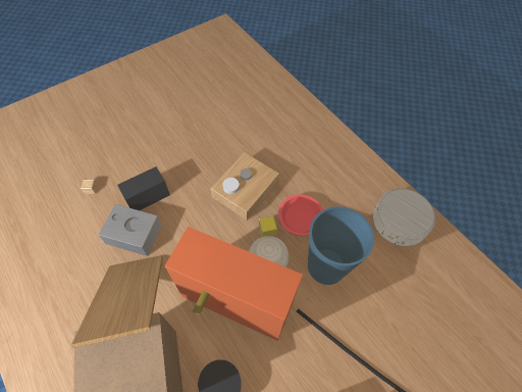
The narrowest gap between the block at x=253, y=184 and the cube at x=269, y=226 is 1.9 cm.
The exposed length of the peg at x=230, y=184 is 0.8 cm.
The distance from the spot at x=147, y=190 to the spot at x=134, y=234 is 6.9 cm.
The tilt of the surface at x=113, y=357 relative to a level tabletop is 0 deg.
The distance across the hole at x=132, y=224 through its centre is 2.4 cm.
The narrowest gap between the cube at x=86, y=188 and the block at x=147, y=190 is 5.0 cm.
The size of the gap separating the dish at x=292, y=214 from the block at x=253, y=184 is 3.0 cm.
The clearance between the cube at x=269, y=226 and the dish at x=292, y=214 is 0.8 cm.
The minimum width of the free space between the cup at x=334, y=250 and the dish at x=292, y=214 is 2.0 cm.
